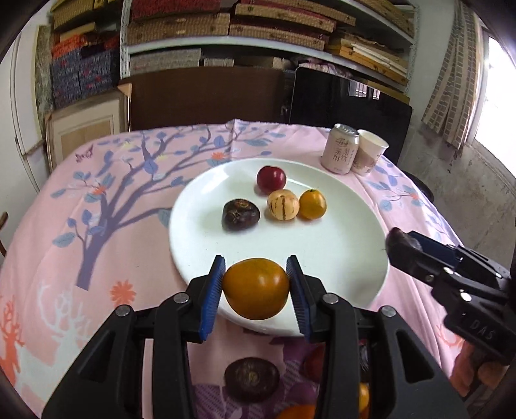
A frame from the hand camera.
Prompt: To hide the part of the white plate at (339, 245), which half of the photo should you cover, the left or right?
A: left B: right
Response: B

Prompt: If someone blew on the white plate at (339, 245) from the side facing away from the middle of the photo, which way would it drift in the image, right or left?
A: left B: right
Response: A

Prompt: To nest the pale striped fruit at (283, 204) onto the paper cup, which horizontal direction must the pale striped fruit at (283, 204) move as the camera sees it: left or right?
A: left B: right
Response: B

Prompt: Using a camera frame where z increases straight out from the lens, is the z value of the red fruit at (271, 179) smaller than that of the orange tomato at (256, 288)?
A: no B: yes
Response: A

